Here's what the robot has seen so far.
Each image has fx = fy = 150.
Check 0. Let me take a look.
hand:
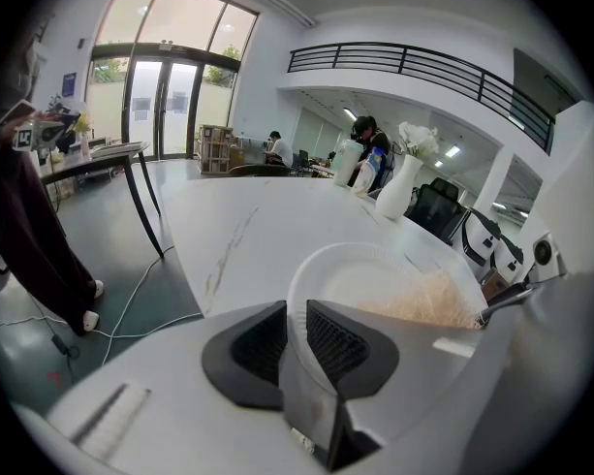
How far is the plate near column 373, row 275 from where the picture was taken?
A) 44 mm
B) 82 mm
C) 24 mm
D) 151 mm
D
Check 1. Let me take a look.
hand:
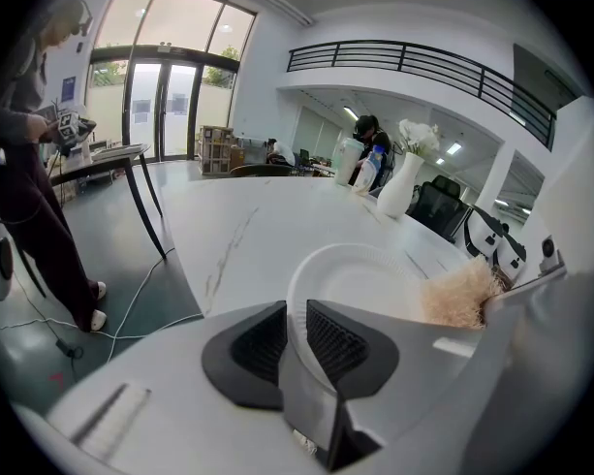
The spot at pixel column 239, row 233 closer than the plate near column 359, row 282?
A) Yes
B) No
B
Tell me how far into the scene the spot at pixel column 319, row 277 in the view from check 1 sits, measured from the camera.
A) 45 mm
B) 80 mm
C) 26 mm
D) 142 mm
D
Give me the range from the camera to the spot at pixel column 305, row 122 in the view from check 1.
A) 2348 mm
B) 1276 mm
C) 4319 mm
C
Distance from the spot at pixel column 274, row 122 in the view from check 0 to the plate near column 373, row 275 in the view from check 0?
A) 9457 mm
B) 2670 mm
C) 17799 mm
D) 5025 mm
D
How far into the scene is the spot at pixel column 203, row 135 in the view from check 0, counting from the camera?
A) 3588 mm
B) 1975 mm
B
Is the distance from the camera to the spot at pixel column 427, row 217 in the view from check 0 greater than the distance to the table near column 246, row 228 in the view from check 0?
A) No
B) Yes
B
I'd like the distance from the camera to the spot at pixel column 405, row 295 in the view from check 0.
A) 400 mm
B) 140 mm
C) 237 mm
B
